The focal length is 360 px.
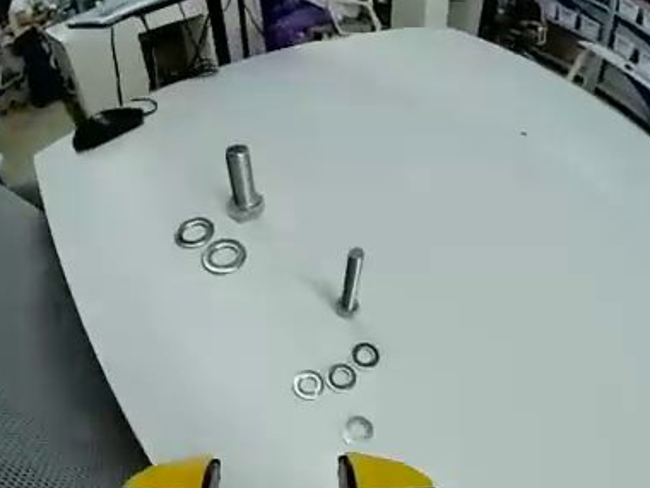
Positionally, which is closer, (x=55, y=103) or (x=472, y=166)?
(x=472, y=166)

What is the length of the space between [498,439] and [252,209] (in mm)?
266

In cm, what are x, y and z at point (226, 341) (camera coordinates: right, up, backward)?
(-6.7, -6.6, -23.4)

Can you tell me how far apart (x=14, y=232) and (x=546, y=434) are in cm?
51.6

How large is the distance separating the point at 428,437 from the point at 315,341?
0.10 meters

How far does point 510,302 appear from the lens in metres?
0.27

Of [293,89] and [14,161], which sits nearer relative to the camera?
[293,89]

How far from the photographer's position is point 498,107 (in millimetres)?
539

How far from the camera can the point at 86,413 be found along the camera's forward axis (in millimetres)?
202

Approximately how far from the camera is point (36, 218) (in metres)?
0.33

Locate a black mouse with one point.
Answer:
(110,127)

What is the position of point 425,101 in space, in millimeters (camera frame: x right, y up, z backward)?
(158, 219, -511)

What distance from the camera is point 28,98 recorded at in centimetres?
310.6

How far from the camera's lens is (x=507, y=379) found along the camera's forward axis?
223 mm

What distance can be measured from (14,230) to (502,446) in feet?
1.58

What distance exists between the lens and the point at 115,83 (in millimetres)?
1902

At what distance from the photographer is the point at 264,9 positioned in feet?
7.63

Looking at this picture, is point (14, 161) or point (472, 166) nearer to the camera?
point (472, 166)
